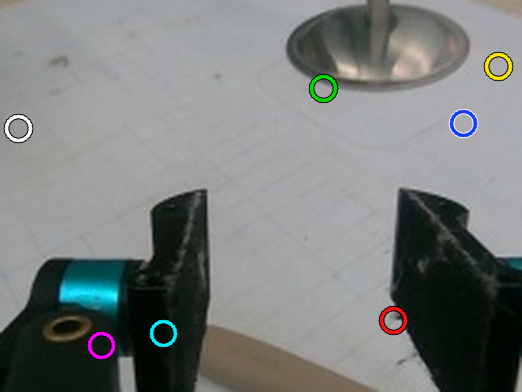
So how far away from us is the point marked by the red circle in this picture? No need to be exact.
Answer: Roughly 26 cm.
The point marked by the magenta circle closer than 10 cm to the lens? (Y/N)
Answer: Y.
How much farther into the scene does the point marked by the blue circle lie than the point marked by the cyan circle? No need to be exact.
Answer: Roughly 30 cm.
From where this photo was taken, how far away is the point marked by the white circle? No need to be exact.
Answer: Roughly 41 cm.
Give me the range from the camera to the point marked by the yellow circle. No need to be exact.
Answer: Roughly 42 cm.
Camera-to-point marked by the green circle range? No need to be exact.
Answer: Roughly 42 cm.
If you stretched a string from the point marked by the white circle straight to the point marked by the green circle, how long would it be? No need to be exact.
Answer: Roughly 24 cm.
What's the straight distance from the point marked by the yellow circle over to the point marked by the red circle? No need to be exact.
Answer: Roughly 26 cm.
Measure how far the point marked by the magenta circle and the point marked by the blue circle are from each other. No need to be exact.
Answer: Roughly 35 cm.
